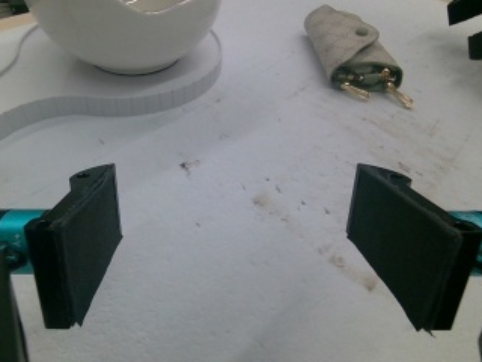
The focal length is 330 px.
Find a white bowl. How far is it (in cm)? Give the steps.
Pixel: (130, 35)
Edge pixels: (50, 36), (202, 36)
Size in pixels = 202 - 50 = 152 px
Physical size: about 10.0 cm
Distance = focal length * physical size / size in pixels = 330 * 10.0 / 152 = 21.7 cm
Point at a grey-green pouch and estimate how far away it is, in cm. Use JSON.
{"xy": [360, 67], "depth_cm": 26.4}
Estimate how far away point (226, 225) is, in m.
0.174
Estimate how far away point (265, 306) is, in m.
0.146
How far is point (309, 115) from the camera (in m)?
0.246
